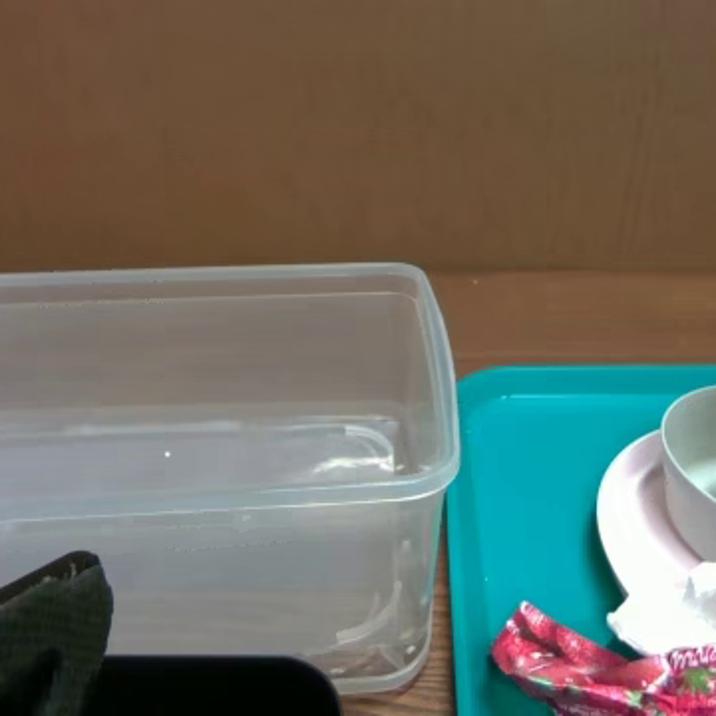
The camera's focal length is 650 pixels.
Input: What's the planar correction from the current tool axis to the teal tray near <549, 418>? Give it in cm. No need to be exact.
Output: Move 8 cm to the right and 14 cm down.
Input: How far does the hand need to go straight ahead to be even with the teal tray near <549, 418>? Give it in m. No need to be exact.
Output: 0.28 m or so.
